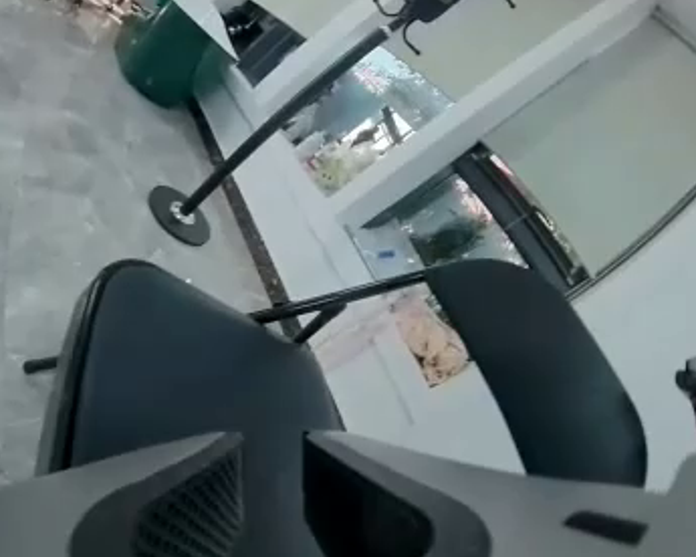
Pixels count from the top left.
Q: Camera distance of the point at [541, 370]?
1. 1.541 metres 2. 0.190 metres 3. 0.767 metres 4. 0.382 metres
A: 4
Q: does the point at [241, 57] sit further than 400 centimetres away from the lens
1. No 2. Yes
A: 1
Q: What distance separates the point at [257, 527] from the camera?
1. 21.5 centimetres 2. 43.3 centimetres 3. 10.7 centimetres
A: 1
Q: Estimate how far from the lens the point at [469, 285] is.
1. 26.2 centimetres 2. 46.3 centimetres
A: 2
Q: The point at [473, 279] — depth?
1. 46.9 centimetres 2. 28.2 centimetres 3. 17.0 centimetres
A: 1
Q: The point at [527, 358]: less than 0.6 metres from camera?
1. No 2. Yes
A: 2
